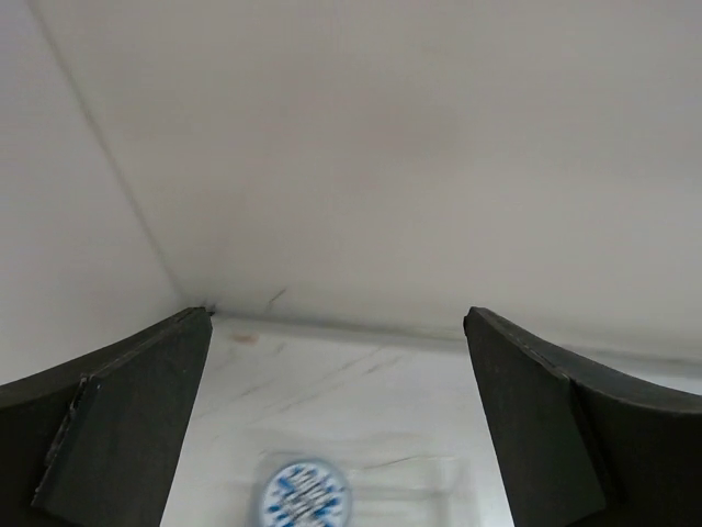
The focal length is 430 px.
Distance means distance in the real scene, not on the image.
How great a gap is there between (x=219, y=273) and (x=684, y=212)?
0.428m

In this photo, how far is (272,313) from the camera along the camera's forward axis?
1.672 ft

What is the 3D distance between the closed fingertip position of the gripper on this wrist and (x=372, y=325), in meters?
0.356

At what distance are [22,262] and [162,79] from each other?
0.153 metres

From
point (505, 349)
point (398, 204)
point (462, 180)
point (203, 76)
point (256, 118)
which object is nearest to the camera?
point (505, 349)

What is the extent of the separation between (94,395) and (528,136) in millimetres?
300

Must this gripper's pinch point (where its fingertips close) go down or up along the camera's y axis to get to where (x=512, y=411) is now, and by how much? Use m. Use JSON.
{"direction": "down", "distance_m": 0.020}

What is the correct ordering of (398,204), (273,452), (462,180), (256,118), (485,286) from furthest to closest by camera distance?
1. (485,286)
2. (273,452)
3. (398,204)
4. (462,180)
5. (256,118)

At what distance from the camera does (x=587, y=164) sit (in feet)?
1.014

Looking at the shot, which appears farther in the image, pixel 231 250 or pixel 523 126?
pixel 231 250

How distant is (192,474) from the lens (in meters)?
0.371

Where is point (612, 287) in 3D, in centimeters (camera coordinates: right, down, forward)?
(24.5, 1.6, 40.3)

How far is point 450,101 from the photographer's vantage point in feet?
0.938

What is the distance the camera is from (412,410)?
42.0 centimetres

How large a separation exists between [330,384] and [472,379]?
14.7cm

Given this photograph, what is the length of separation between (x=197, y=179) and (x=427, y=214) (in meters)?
0.197

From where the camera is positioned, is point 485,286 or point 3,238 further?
point 485,286

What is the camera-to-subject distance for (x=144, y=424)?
10.5cm

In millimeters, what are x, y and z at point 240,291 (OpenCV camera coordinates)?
(-129, 25, 487)

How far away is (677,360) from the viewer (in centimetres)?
46.8

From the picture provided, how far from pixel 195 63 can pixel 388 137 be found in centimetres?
14.1

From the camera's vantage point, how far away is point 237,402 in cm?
41.6

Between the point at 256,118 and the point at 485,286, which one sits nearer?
the point at 256,118

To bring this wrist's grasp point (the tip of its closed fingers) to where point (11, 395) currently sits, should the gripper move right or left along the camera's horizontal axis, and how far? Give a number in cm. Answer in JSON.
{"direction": "left", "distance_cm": 5.5}

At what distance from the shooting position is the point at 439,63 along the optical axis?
268 millimetres

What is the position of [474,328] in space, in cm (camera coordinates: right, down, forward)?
(4.0, 2.0, 14.4)

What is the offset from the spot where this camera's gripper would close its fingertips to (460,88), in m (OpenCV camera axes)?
(0.075, -0.134, 0.129)
